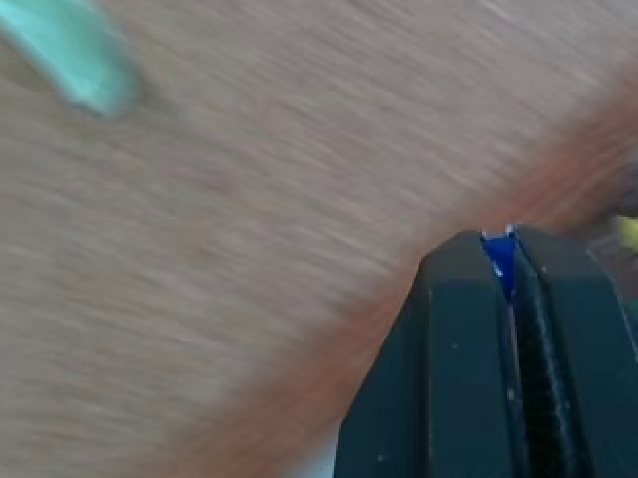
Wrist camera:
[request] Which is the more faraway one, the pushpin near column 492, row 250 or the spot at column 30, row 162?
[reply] spot at column 30, row 162
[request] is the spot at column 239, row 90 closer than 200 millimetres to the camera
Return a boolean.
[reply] True
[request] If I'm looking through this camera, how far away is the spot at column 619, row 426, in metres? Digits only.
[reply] 0.061
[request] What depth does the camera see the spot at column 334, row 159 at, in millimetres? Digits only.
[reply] 171
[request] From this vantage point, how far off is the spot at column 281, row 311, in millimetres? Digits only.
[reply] 156
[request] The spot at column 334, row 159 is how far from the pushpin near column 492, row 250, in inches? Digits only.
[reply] 3.4
